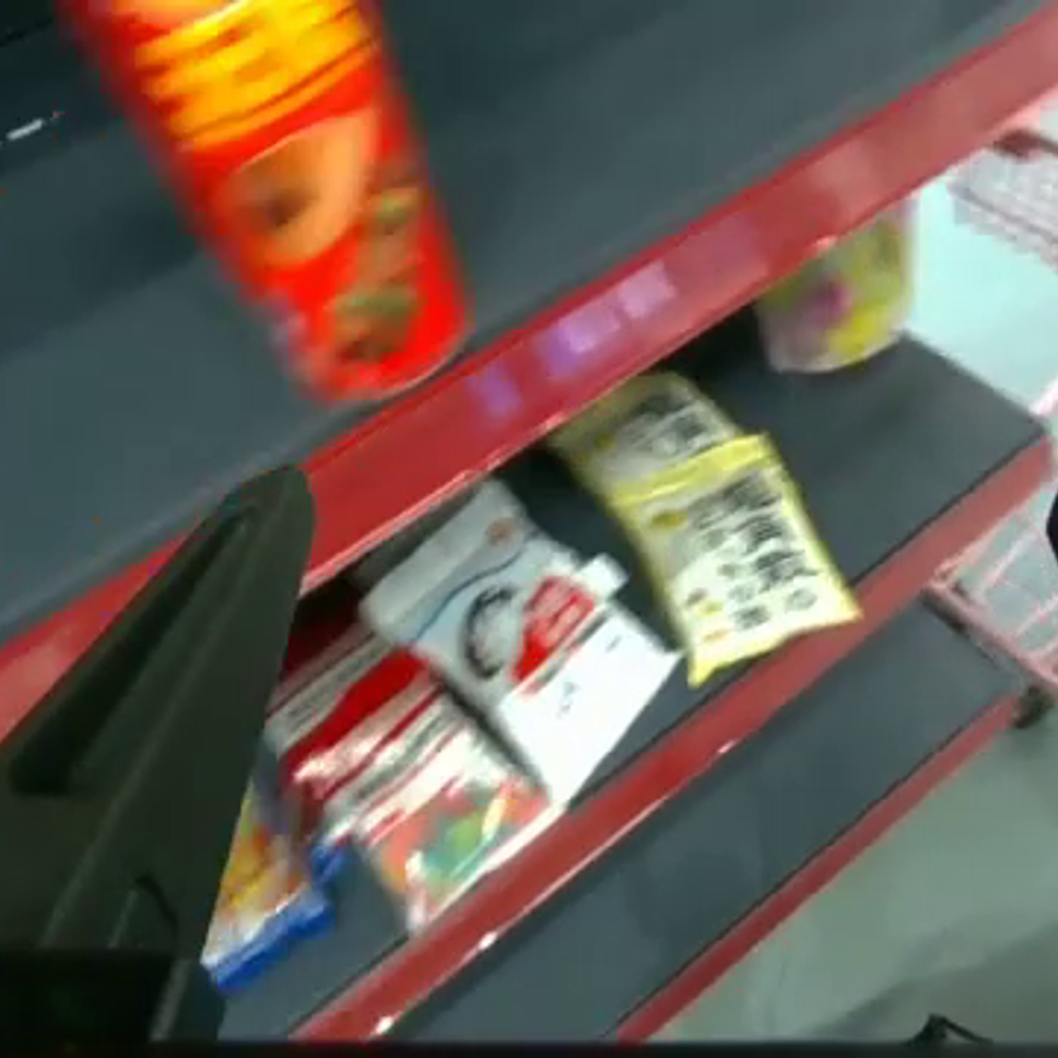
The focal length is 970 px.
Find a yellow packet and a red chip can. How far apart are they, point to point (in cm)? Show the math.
Yellow packet: pixel (750, 589), depth ≈ 73.7 cm
Red chip can: pixel (254, 86), depth ≈ 25.7 cm
Offset in the image plane ≈ 25.3 cm
Depth offset = 73.7 - 25.7 = 48.0 cm
Distance = sqrt(offset in the image plane^2 + depth offset^2) = sqrt(25.3^2 + 48.0^2) = 54.3 cm
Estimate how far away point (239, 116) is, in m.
0.262
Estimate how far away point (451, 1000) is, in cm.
99.6
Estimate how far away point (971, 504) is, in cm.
79.9
